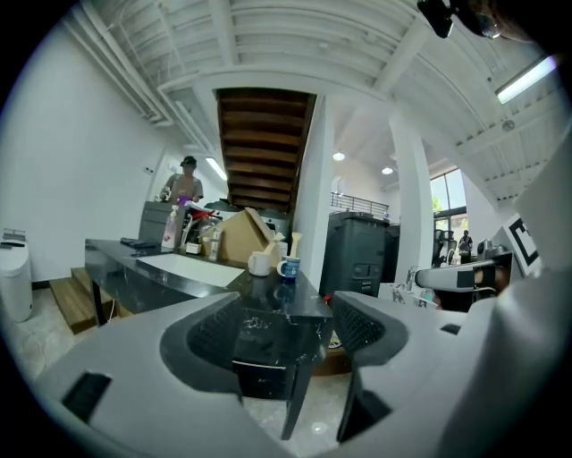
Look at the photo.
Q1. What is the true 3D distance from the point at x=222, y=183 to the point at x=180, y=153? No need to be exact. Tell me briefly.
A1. About 1.5 m, straight-line.

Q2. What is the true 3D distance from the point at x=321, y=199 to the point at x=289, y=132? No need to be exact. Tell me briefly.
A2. About 1.4 m, straight-line.

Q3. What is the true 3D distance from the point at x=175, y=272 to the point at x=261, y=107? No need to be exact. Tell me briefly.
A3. About 2.1 m, straight-line.

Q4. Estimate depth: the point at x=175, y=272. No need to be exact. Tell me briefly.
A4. 0.4 m or so.

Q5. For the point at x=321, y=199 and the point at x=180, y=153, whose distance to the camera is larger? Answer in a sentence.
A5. The point at x=180, y=153 is the farther one.

